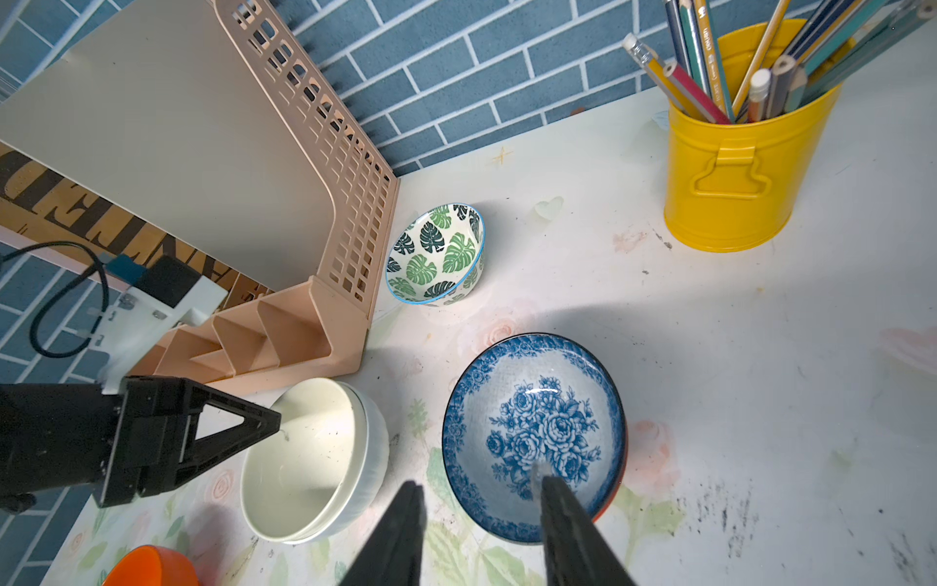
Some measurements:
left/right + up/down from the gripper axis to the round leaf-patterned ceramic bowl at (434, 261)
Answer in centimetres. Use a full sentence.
To line the gripper up with the round leaf-patterned ceramic bowl at (434, 261) in its own frame, it should move 5.1 cm left and 5.3 cm down.
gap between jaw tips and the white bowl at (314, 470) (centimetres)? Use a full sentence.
The white bowl at (314, 470) sits 27.5 cm from the gripper's fingertips.
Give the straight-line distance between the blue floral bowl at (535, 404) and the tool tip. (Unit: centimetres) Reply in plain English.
Straight-line range from the fingertips to the blue floral bowl at (535, 404): 16.9 cm.
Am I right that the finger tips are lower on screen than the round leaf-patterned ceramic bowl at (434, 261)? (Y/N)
Y.
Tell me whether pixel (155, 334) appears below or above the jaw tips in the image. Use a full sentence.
Pixel (155, 334) appears above the jaw tips in the image.
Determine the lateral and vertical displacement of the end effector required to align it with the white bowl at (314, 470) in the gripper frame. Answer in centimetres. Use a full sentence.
The alignment correction needed for the white bowl at (314, 470) in gripper coordinates is 15.0 cm left and 17.9 cm down.
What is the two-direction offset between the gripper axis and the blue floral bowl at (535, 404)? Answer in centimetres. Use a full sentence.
Aligning the claw with the blue floral bowl at (535, 404) in gripper coordinates takes 4.7 cm right and 9.2 cm down.
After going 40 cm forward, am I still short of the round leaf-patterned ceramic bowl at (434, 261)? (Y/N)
N
